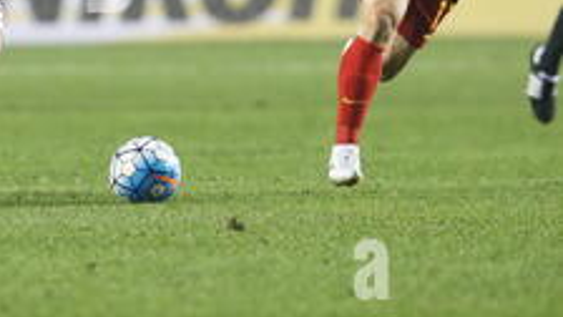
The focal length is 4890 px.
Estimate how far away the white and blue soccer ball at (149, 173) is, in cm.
1853.1
